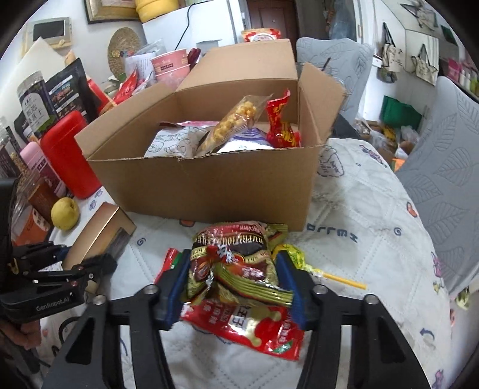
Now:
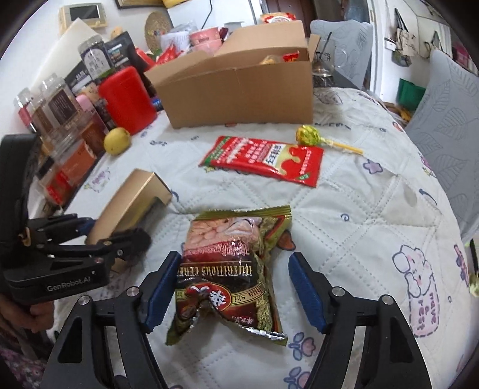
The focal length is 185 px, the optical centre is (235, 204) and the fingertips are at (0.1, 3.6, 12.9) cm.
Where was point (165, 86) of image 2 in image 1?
[96, 162]
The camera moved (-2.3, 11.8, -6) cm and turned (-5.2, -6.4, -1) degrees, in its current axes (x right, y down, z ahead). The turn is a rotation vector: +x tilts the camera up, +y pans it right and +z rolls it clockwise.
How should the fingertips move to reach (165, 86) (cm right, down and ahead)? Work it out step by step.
In image 1: (96, 162)
Lens distortion: too large to triangulate
Estimated depth ≈ 22.4 cm
Right of the camera ≈ -10.7 cm
Down from the camera ≈ -17.8 cm
Offset = (right, down, depth) − fingertips = (-10.7, -17.8, 22.4) − (0.1, 3.6, 12.9) = (-10.8, -21.4, 9.5) cm
Between the fingers? no
